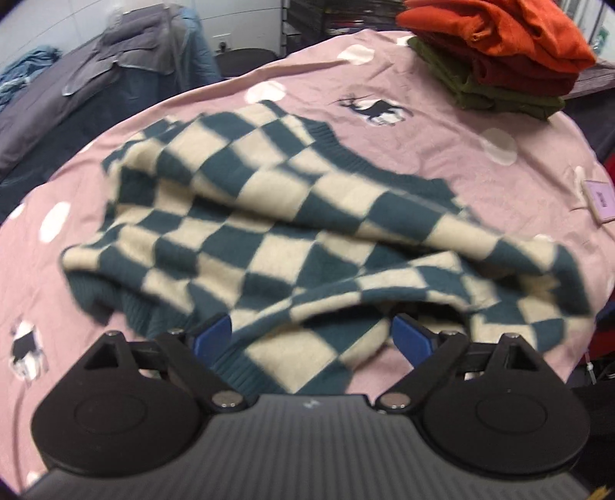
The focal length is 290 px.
- What's the z-distance of the pink dotted cloth at (x=404, y=127) from the camera? Roughly is fine.
- 42 cm
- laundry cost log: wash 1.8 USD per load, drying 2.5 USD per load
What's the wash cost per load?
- The wash costs 1.8 USD per load.
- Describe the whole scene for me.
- A crumpled checkered cloth lies on a pink surface with white dots, with black gripper fingers with blue pads reaching in from the bottom. A stack of folded fabrics sits at the top right, and some dark fabric is at the top left.
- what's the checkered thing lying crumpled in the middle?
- A green and cream checkered cloth
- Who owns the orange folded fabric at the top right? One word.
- Unknown
- Let me check the distance from the spot at (x=280, y=56) to the pink dotted cloth at (x=404, y=127). Roughly is fine.
- 135 cm
